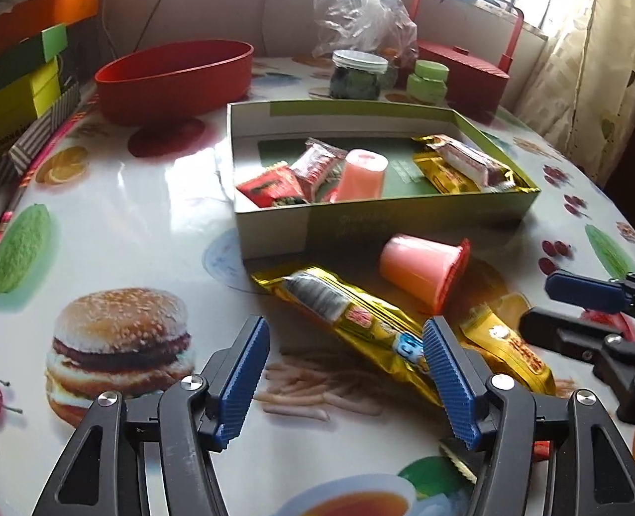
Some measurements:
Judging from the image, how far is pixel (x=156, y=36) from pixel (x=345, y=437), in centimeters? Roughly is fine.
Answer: It comes to 70 cm.
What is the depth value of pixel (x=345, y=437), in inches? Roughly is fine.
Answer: The camera is 5 in from pixel (x=345, y=437).
